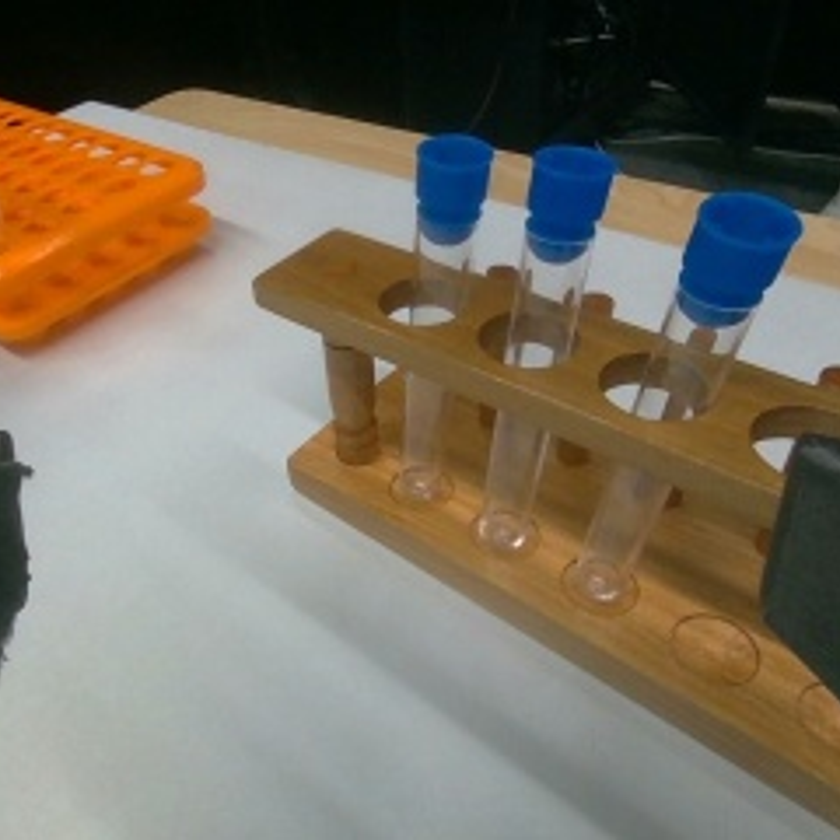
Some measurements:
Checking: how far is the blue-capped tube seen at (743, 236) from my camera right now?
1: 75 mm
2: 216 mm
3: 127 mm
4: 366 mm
3
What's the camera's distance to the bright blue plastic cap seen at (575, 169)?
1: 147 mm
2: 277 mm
1
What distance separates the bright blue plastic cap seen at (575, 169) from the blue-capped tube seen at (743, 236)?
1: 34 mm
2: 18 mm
1
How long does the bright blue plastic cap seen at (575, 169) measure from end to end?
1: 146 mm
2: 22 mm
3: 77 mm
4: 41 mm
2
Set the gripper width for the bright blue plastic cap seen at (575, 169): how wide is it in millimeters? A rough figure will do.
14 mm
